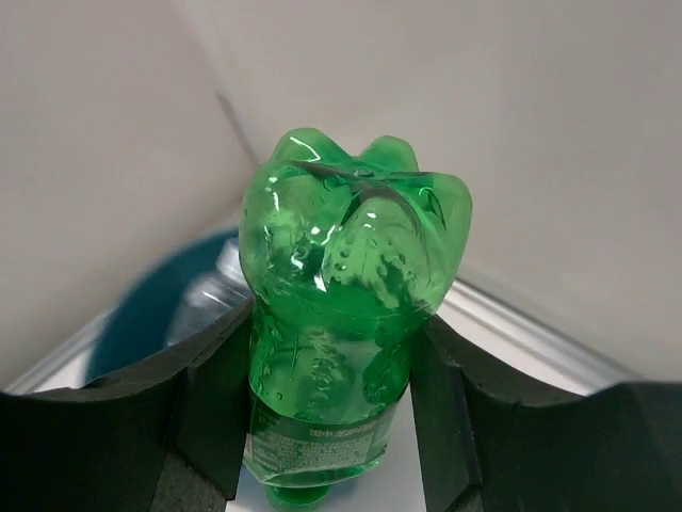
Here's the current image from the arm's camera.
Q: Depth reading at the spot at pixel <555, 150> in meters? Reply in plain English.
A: Approximately 0.383 metres.
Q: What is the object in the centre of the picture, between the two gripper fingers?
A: It is a plastic bottle held upside down.
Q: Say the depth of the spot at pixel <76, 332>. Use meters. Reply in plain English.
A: I'd say 0.779 metres.
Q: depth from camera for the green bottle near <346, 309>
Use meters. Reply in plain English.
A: I'd estimate 0.103 metres.
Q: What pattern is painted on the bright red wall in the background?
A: The wall in the background is not bright red but a plain, pale off-white with no painted pattern.
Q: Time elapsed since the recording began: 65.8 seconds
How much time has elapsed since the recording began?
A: 65.8 seconds
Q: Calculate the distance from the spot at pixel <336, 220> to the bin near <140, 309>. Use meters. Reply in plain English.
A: Around 0.377 metres, point to point.
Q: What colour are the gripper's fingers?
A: Black
